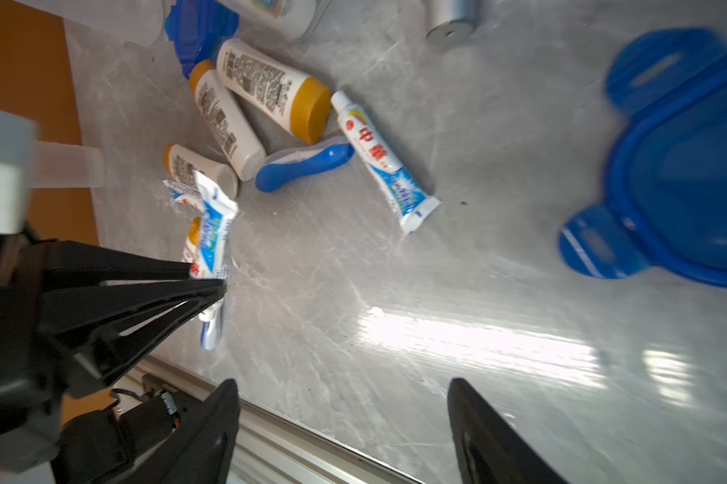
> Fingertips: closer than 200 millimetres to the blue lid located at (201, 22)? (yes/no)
No.
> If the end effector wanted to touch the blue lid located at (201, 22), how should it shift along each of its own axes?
Left 143 millimetres, up 145 millimetres, forward 268 millimetres.
